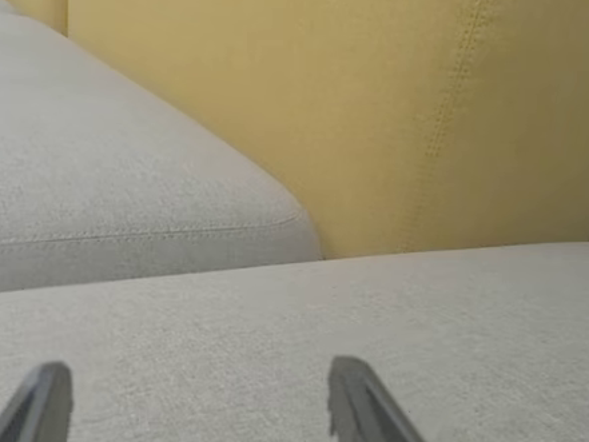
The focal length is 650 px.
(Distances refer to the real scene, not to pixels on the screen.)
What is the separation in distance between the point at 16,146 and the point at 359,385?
541 mm

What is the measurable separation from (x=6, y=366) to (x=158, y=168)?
14.00 inches

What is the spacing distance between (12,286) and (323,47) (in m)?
0.407

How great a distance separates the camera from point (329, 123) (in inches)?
27.57

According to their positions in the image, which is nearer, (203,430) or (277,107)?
(203,430)

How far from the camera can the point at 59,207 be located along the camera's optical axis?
508 millimetres

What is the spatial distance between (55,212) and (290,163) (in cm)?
31.4

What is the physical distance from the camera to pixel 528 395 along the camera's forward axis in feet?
1.015

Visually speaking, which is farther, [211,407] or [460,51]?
[460,51]

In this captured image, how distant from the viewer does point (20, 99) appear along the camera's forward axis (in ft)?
2.288

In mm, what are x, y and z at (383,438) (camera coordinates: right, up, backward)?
(12, -29, -86)

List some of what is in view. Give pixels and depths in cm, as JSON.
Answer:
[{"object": "yellow backrest cushion", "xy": [382, 42], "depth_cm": 64.0}]

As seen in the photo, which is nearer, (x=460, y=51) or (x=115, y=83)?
(x=460, y=51)

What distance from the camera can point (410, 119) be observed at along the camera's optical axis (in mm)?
624

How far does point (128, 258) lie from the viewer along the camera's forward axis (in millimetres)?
513

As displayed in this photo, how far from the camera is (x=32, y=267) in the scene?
46.9 centimetres

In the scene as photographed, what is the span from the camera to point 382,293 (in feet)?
1.318

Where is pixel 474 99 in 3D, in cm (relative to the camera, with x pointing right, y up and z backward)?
(15.1, 10.1, -60.8)
